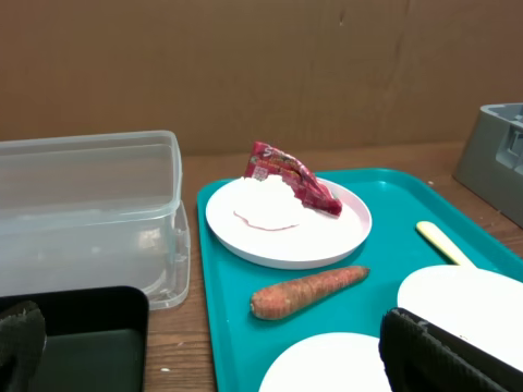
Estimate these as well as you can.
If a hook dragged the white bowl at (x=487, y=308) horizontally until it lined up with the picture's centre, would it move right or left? Left
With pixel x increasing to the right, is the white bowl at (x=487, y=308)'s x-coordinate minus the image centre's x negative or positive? Positive
